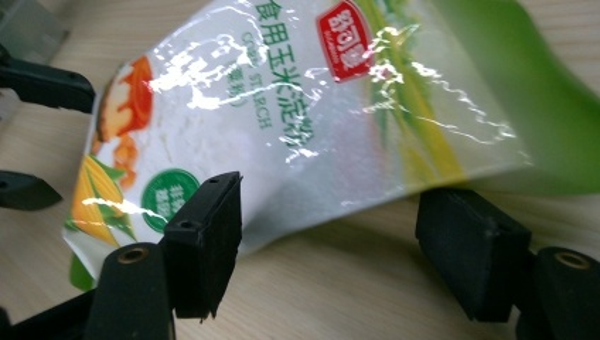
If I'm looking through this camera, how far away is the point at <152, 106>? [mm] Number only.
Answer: 133
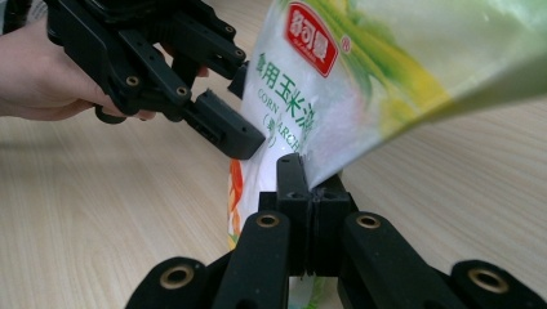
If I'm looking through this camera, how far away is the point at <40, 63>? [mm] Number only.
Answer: 164
